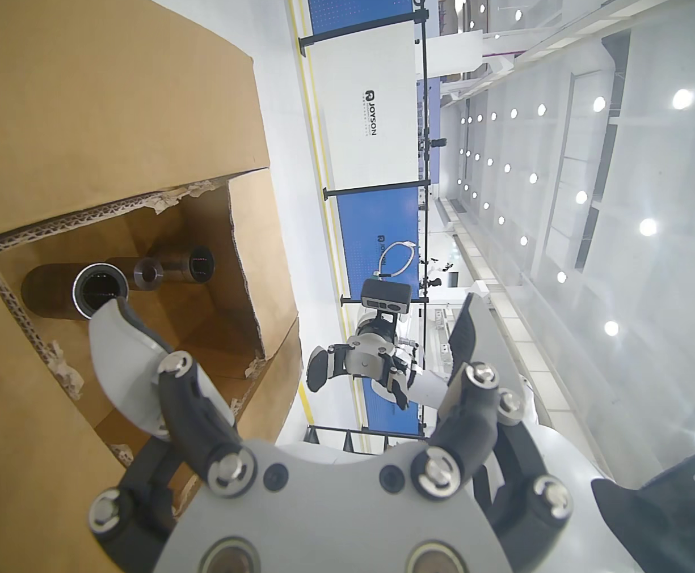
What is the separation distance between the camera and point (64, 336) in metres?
0.236

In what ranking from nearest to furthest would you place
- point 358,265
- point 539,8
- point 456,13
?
point 358,265 → point 539,8 → point 456,13

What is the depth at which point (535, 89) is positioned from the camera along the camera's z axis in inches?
196.29

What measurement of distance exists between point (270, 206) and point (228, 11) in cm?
189.1

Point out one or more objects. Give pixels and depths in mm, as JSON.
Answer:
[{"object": "silver cylinder", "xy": [171, 262], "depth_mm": 318}, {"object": "dark cylinder", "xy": [74, 291], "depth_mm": 194}]

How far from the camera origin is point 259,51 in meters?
1.746

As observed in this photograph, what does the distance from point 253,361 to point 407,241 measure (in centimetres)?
304.1

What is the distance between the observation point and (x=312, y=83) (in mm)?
2524

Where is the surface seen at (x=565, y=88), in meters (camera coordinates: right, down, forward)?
(3.657, -3.313, 4.340)

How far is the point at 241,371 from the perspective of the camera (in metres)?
0.335

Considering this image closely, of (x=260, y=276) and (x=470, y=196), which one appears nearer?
(x=260, y=276)

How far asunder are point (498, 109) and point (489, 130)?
0.457 m

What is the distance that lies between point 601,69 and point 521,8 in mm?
2049

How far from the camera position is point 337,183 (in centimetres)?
298.2

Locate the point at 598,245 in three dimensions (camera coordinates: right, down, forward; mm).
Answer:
(3914, -646, 4185)

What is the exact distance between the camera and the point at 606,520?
0.315 meters

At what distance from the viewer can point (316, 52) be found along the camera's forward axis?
7.867 ft

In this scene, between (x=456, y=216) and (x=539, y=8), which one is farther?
(x=456, y=216)
